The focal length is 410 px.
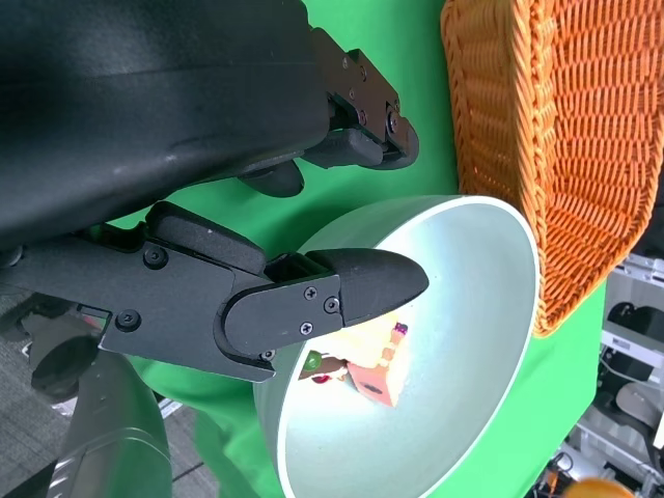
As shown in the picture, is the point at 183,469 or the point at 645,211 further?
the point at 183,469

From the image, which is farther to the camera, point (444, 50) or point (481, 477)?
point (481, 477)

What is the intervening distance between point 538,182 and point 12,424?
1.107m

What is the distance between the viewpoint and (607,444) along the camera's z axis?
2903mm

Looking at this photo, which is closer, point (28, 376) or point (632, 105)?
point (632, 105)

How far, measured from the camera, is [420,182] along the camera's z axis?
1.015ft

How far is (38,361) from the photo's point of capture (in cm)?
54.5

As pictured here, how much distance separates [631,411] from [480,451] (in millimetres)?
1611

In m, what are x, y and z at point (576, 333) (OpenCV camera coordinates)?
(0.354, 0.124, 0.602)

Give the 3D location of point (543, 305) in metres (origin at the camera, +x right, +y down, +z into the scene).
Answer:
(0.156, 0.042, 0.309)

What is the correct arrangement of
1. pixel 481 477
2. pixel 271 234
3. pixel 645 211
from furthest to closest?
pixel 481 477 > pixel 645 211 > pixel 271 234

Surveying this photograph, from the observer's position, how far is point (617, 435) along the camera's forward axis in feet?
9.460

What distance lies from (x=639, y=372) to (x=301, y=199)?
1486 millimetres

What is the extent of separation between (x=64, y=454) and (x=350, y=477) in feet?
1.078

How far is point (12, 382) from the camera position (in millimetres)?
835

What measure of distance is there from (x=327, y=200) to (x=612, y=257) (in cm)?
28.2

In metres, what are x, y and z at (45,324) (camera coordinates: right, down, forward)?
(-0.481, 0.120, 0.656)

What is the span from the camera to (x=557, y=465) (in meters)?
2.482

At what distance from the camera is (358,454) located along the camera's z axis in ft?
0.897

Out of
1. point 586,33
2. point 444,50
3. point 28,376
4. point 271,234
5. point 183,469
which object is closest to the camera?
point 271,234

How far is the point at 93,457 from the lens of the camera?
15.32 inches

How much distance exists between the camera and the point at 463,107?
0.949ft
